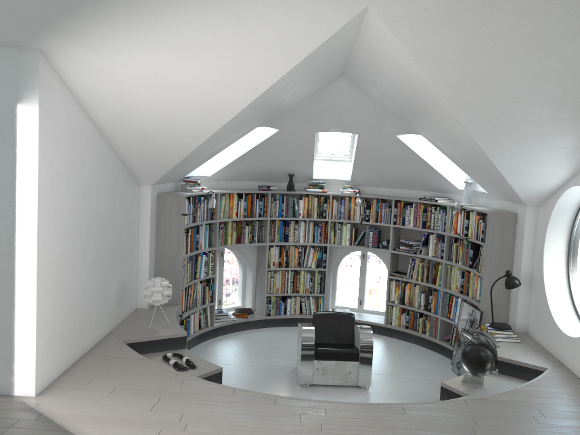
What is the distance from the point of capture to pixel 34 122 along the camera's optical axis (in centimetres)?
436

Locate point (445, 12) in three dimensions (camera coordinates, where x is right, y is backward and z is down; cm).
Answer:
(95, -363, -125)

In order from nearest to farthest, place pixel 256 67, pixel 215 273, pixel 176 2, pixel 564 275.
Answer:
pixel 176 2 → pixel 256 67 → pixel 564 275 → pixel 215 273

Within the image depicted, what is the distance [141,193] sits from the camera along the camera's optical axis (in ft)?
23.0

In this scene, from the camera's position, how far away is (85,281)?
18.0ft

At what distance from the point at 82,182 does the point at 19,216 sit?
90 cm

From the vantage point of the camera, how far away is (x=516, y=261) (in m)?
7.10

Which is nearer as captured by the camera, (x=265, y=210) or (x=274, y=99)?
(x=274, y=99)

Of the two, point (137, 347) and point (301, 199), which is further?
point (301, 199)

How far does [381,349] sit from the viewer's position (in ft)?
27.2

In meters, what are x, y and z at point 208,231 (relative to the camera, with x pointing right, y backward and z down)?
(-1.11, -8.18, 0.18)

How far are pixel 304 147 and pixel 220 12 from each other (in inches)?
182

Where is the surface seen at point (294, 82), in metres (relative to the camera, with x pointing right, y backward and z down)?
(0.03, -5.14, -1.16)

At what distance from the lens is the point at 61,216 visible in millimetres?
4869

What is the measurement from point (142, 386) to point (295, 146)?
4.32m

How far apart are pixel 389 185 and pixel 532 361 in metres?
3.67

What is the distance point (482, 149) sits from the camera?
17.9ft

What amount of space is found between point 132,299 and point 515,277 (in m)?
4.35

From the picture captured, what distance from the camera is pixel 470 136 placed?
528 cm

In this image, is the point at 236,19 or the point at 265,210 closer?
the point at 236,19

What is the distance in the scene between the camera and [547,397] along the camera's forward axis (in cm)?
512

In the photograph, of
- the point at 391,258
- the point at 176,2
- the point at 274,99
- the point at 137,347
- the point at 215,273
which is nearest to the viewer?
the point at 176,2

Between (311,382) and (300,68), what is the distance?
3.77 meters
